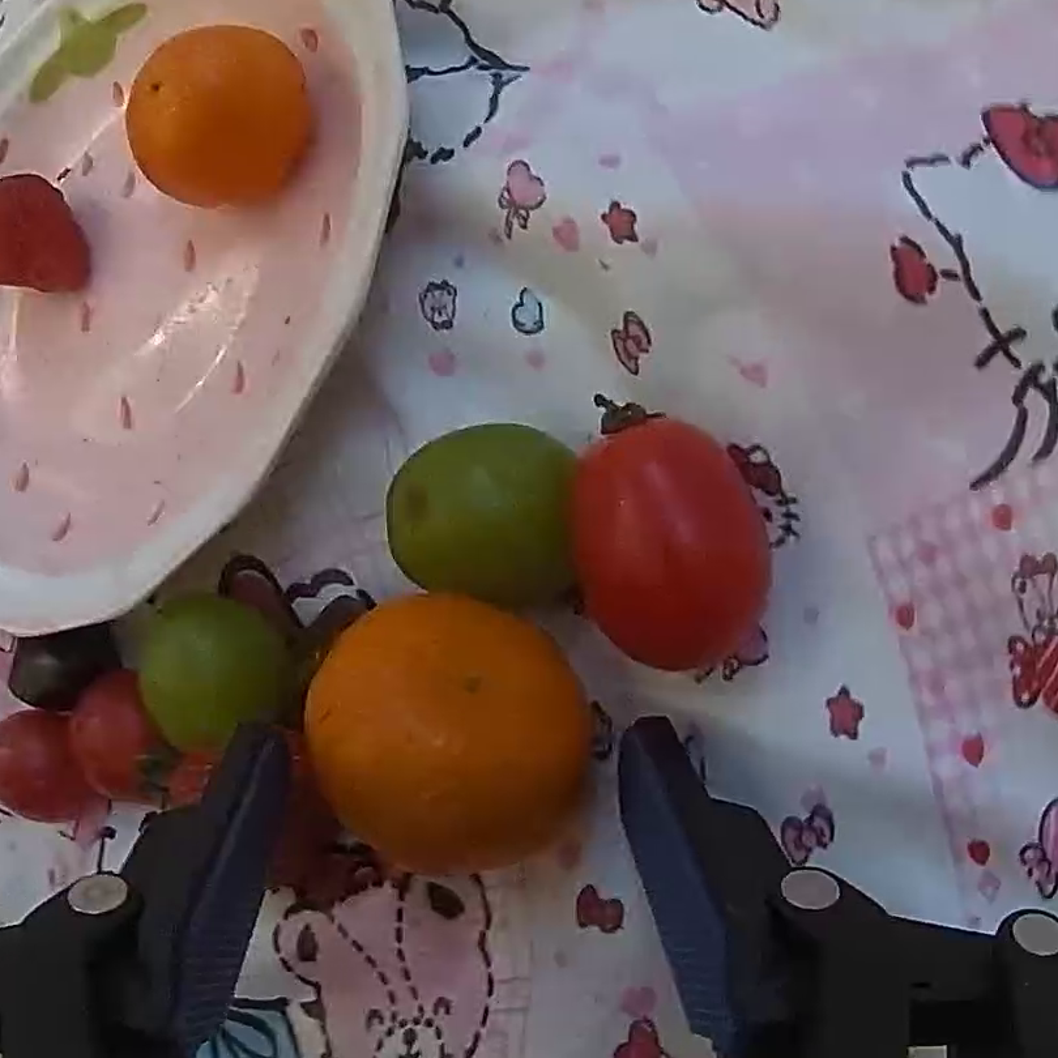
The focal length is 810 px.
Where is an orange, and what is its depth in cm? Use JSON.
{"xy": [448, 717], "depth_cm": 10.9}
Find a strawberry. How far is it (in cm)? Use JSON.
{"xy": [20, 234], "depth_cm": 18.9}
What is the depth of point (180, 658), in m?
0.150
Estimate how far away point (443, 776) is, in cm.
10.7
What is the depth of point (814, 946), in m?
0.067
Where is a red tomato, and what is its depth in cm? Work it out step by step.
Pixel: (673, 558)
Edges: (641, 423), (697, 668)
Apparent size = sqrt((697 - 641)**2 + (668 - 423)**2) = 251 px
Physical size ~ 3.5 cm
Depth = focal length * physical size / apparent size = 810 * 3.5 / 251 = 11.3 cm
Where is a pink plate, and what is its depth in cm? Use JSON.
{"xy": [79, 440], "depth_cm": 20.1}
